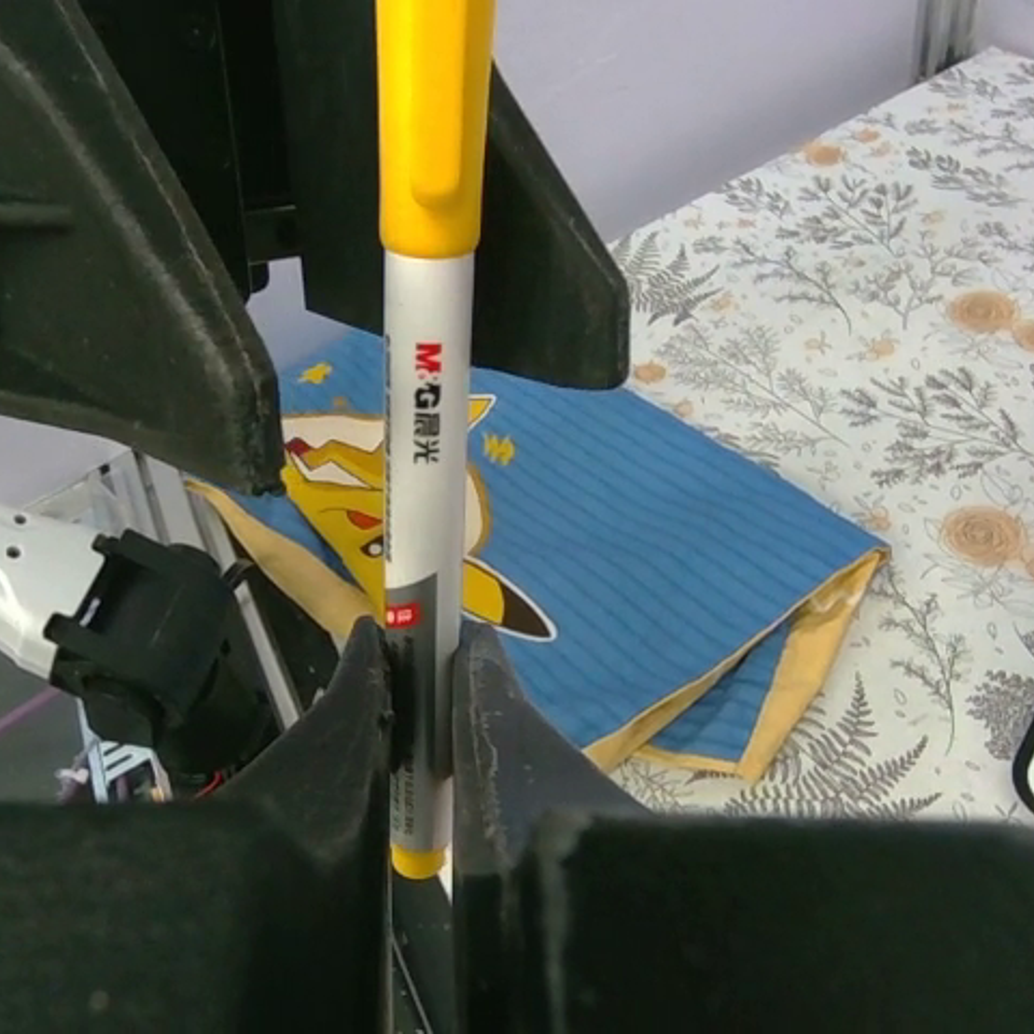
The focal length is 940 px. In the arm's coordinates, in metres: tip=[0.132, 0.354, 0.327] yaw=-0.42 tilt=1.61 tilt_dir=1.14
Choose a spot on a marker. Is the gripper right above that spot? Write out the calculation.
Marker: at (438, 311)
Going straight down, the gripper lands at: (432, 642)
Error right in the picture ≈ 0.019 m
Error up in the picture ≈ -0.001 m
Picture right, in the arm's axes = (cos(yaw), sin(yaw)) = (cos(-0.42), sin(-0.42)) = (0.913, -0.408)
Picture up, in the arm's axes = (-sin(yaw), cos(yaw)) = (0.408, 0.913)
Move = error right * picture right + error up * picture up = 0.019 * (0.913, -0.408) + (-0.001) * (0.408, 0.913) = (0.017, -0.009) m
Goal = tip + move = (0.132, 0.354) + (0.017, -0.009) = (0.149, 0.345) m
Distance to move = sqrt(0.017^2 + (-0.009)^2) = 0.019 m
Lined up (within 0.02 m)? 0.019 < 0.02, so yes
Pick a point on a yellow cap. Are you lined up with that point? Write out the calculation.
Yellow cap: at (444, 134)
Going straight down, the gripper lands at: (432, 642)
Error right in the picture ≈ 0.026 m
Error up in the picture ≈ 0.004 m
Picture right, in the arm's axes = (cos(yaw), sin(yaw)) = (cos(-0.42), sin(-0.42)) = (0.913, -0.408)
Picture up, in the arm's axes = (-sin(yaw), cos(yaw)) = (0.408, 0.913)
Move = error right * picture right + error up * picture up = 0.026 * (0.913, -0.408) + 0.004 * (0.408, 0.913) = (0.025, -0.007) m
Goal = tip + move = (0.132, 0.354) + (0.025, -0.007) = (0.157, 0.347) m
Distance to move = sqrt(0.025^2 + (-0.007)^2) = 0.026 m
Lined up (within 0.02 m)? 0.026 >= 0.02, so no
